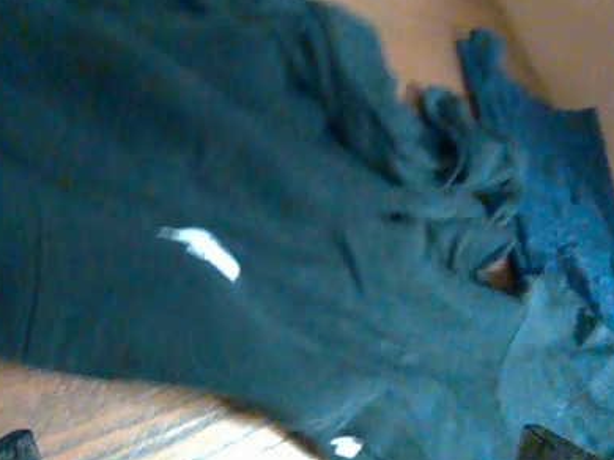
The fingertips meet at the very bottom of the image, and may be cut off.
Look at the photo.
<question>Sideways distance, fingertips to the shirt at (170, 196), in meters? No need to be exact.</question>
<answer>left by 0.05 m</answer>
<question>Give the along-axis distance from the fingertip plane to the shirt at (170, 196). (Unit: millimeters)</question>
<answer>137 mm</answer>
